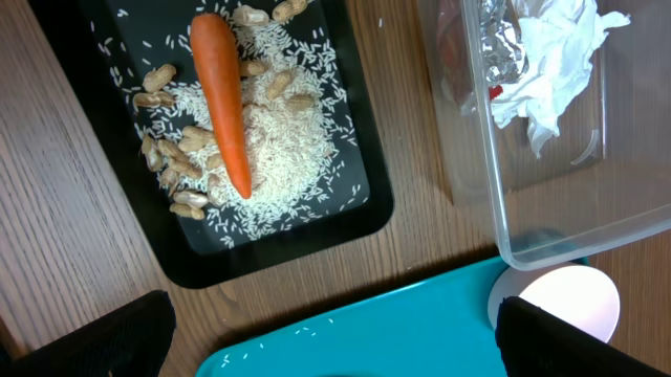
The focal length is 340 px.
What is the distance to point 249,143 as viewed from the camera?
26.8cm

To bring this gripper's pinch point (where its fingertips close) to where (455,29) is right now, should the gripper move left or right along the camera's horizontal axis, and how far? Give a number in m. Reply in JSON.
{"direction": "right", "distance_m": 0.078}

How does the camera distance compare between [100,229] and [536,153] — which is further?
[536,153]

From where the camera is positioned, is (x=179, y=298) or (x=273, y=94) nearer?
(x=273, y=94)

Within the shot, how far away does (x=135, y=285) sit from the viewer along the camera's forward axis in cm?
29.9

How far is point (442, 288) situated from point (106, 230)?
31.2cm

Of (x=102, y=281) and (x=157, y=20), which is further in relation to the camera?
(x=102, y=281)

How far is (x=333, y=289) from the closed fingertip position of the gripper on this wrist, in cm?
24.2

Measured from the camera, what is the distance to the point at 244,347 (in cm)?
32.4

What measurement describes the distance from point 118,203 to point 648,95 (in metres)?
0.458

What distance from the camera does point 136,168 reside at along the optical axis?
25.9 cm

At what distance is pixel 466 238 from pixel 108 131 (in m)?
0.317

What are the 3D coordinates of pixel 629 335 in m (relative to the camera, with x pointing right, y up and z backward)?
(0.349, -0.174, -0.402)

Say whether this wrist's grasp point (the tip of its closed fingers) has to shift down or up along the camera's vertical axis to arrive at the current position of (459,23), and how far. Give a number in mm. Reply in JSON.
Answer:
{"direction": "up", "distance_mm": 134}

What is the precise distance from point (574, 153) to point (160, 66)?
37.3cm

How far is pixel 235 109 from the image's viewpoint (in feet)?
0.813

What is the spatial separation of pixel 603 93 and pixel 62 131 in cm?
46.5

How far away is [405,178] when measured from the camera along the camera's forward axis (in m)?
0.309

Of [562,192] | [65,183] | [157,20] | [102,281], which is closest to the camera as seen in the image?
[157,20]

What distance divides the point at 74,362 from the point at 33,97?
0.279 m

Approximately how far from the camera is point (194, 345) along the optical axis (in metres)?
0.324

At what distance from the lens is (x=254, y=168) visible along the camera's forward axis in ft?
0.905

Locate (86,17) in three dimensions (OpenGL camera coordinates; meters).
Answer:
(-0.178, 0.122, -0.239)

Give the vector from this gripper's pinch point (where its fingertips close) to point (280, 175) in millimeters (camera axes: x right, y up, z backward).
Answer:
(-46, 45, -188)

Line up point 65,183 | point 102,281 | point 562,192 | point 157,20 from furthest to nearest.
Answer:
point 562,192 > point 102,281 > point 65,183 > point 157,20

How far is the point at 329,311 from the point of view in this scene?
12.88 inches

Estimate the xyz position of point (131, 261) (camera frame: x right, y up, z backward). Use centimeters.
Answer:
(-17.8, -6.2, -29.3)
